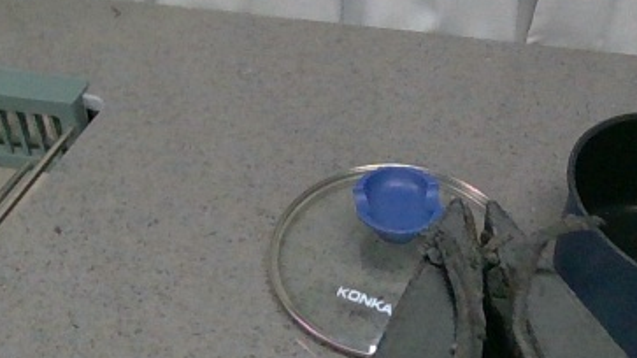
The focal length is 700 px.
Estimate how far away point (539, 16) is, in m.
0.71
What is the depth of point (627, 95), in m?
0.66
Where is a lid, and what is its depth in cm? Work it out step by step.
Position in the image: (339, 278)
Edge pixels: (296, 322), (422, 169)
Span in the image = √((422 - 296)² + (322 - 169)²) = 198 px
True span ≈ 12.2 cm
Distance from the camera = focal length × true span / span in the image = 700 × 12.2 / 198 = 43.1 cm
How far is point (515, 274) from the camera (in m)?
0.08
